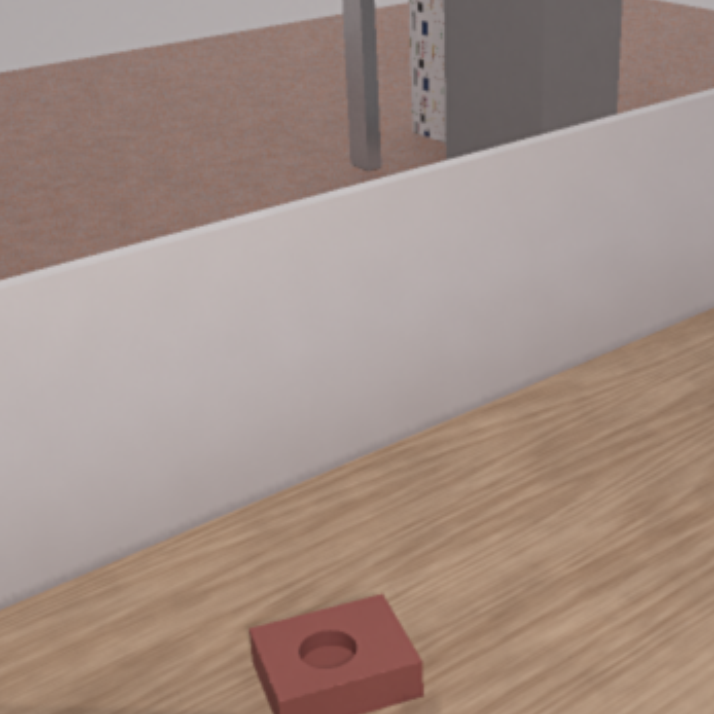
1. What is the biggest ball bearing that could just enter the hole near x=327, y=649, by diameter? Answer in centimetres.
4.0
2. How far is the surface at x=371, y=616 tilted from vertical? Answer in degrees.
90
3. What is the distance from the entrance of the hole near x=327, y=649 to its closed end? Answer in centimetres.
1.4
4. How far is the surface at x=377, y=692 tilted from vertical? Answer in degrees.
0
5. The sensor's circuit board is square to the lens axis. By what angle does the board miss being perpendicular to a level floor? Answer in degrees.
27
